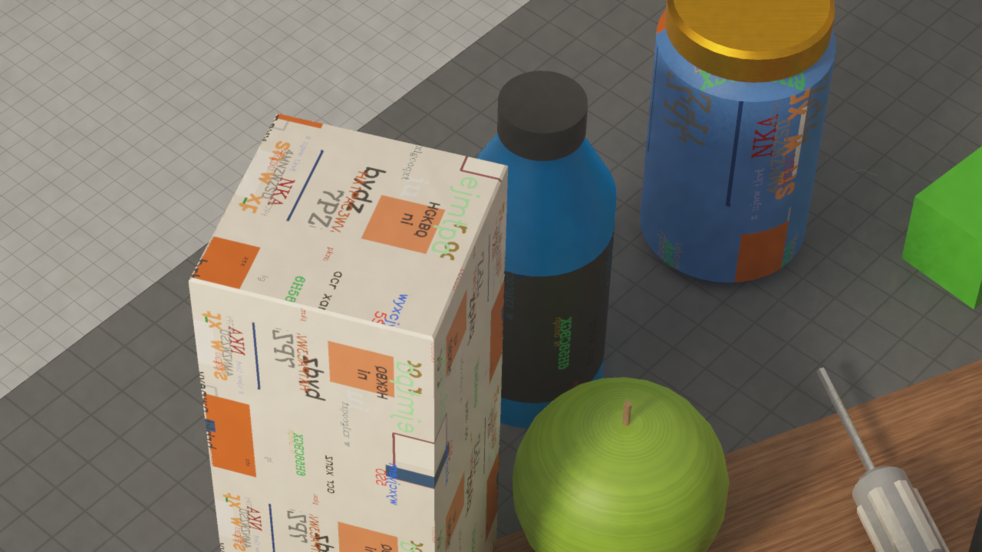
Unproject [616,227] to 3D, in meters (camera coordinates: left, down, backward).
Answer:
(-0.050, -0.019, -0.937)

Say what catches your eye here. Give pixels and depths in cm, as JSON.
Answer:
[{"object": "bottle", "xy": [551, 243], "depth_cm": 79.5}, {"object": "jar", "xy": [735, 133], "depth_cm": 85.0}]

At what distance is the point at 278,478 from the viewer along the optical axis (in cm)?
71.7

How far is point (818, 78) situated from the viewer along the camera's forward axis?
846 mm

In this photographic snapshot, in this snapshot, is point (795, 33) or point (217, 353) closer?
point (217, 353)

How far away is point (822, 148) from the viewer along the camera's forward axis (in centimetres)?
96.9

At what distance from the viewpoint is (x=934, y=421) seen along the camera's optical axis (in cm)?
87.2

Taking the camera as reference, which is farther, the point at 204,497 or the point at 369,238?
the point at 204,497

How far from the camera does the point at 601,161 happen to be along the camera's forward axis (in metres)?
0.81

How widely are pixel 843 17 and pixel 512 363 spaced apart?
0.27m

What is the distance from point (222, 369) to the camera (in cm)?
68.5

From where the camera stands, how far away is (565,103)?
78.1cm

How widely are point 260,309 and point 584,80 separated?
362 mm

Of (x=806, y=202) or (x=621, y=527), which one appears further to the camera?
(x=806, y=202)

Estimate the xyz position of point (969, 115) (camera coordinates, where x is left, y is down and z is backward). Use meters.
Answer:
(-0.200, -0.067, -0.983)

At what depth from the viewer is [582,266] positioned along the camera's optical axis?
809 millimetres

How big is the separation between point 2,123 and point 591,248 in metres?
1.20

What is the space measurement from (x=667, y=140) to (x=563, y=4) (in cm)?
17.0
